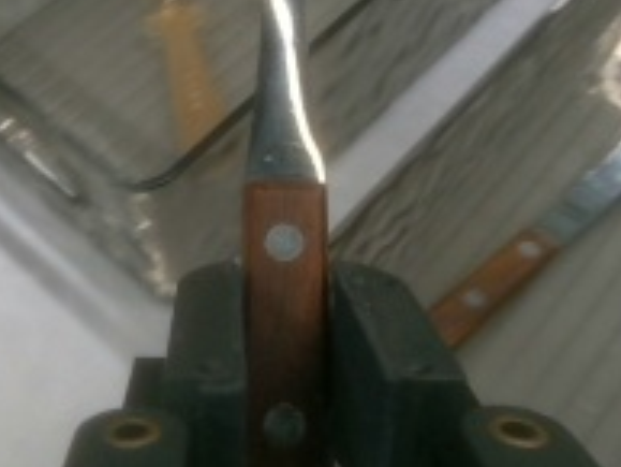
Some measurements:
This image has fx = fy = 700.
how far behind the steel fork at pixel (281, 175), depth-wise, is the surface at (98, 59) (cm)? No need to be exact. 20 cm
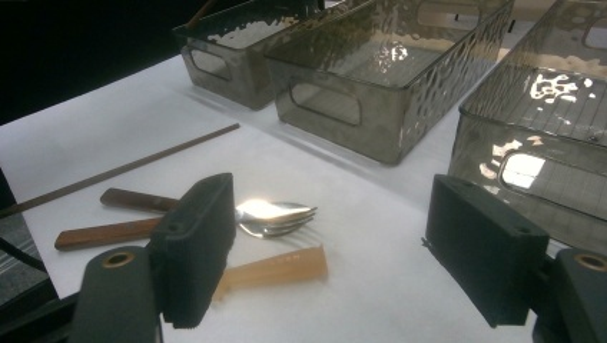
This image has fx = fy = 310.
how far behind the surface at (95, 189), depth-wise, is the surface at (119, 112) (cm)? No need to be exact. 12 cm
